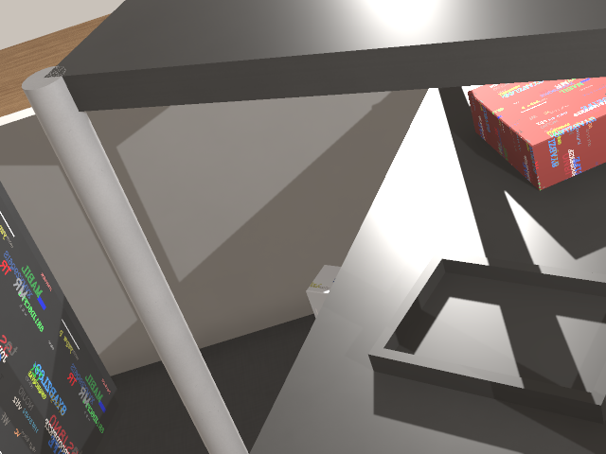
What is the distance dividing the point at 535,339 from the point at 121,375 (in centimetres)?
64.4

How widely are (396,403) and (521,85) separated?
0.968 feet

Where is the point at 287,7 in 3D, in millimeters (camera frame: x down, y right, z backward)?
(-90, -6, -386)

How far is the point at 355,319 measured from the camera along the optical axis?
62.6 cm

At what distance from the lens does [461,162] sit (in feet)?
2.420

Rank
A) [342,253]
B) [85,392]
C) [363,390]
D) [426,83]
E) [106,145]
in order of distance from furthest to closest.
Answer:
[342,253], [106,145], [85,392], [363,390], [426,83]

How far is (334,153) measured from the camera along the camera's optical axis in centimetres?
97.3

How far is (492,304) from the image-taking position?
59.6 cm

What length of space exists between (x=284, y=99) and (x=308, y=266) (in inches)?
8.09

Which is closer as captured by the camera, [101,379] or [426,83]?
[426,83]

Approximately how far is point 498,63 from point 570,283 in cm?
29.3

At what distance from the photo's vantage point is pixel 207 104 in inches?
36.41

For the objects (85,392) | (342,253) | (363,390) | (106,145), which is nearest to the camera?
(363,390)

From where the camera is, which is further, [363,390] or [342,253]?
[342,253]

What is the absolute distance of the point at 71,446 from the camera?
83.0cm

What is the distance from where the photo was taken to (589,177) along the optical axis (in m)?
0.677

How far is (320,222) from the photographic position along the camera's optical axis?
1.018m

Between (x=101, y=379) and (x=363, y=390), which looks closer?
(x=363, y=390)

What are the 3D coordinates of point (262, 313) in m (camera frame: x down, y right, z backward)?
(0.098, -0.046, -1.076)

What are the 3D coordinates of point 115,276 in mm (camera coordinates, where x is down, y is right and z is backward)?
(54, -203, -1023)

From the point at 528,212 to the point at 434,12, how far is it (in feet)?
1.138

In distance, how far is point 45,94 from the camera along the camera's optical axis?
0.393 m

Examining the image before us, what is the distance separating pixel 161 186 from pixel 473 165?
1.200ft
